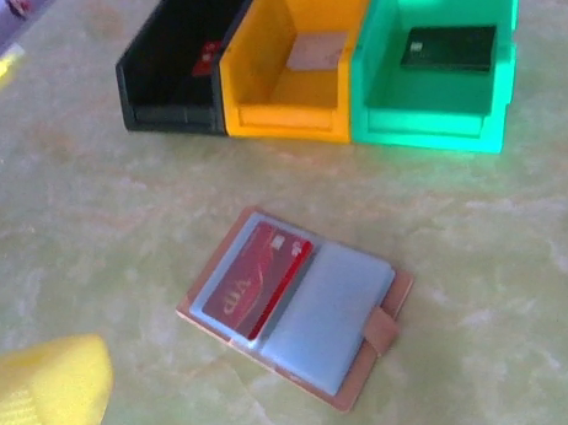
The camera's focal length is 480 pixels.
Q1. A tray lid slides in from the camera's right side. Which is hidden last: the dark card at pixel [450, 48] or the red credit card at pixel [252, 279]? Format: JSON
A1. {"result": "the red credit card"}

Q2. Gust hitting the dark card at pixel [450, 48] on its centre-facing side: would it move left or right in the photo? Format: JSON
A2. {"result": "right"}

